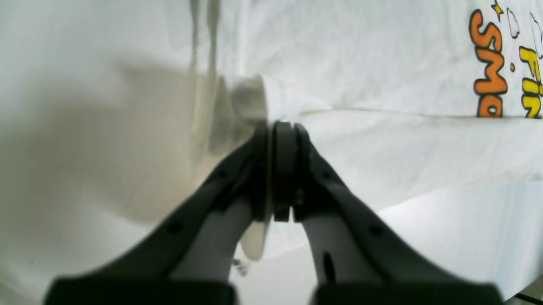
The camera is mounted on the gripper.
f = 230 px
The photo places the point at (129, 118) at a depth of 5 in.
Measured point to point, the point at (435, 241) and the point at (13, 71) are 13 in apart.
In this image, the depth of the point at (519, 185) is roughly 11 in.
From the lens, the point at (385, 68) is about 8 in away.
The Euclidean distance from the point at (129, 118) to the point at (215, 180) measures 3 in.
